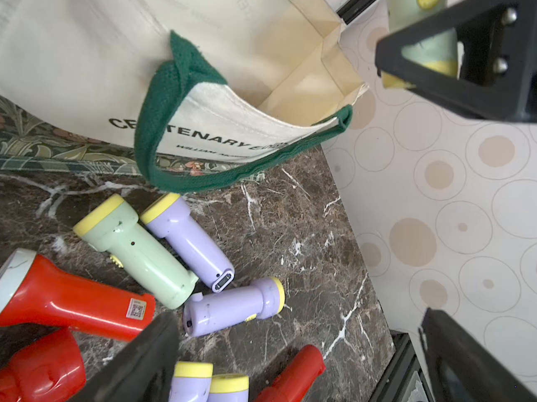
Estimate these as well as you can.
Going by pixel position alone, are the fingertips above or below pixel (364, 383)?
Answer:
above
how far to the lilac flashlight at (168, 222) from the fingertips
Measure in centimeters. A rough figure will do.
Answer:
24 cm
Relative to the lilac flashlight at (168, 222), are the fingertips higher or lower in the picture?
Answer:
lower
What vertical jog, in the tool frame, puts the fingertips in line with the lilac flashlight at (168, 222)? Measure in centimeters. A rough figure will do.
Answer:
down: 9 cm
